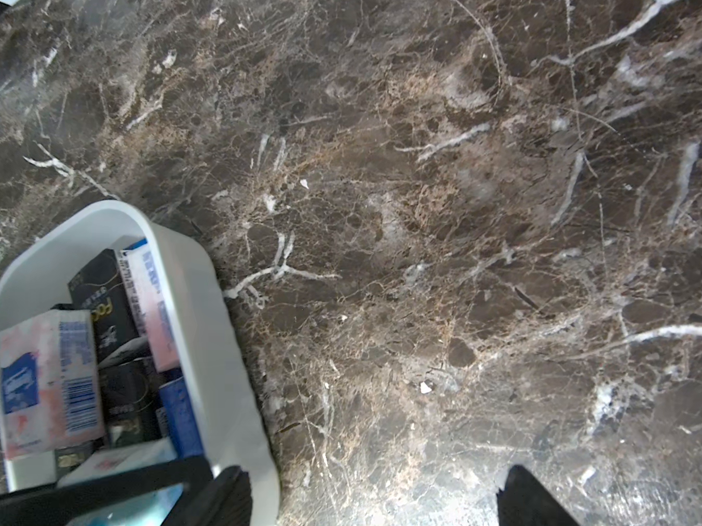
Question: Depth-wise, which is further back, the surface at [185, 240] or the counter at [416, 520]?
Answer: The surface at [185, 240].

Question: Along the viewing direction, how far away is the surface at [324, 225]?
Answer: ~25.2 centimeters.

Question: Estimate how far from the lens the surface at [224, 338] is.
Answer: ~23.6 centimeters.

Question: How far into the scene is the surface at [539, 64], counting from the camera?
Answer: ~21.4 centimeters.

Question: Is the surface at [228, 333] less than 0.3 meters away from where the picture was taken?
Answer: Yes.

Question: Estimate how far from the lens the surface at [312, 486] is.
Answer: ~23.3 centimeters.

